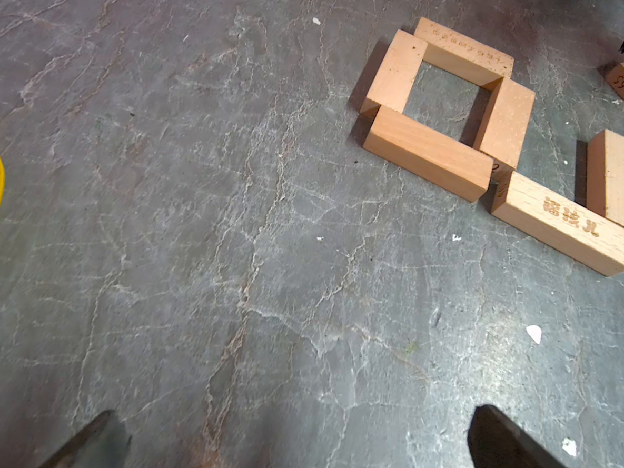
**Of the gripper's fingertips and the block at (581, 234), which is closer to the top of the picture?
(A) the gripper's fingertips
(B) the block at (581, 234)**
(B)

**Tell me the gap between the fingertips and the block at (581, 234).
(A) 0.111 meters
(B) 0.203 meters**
(B)

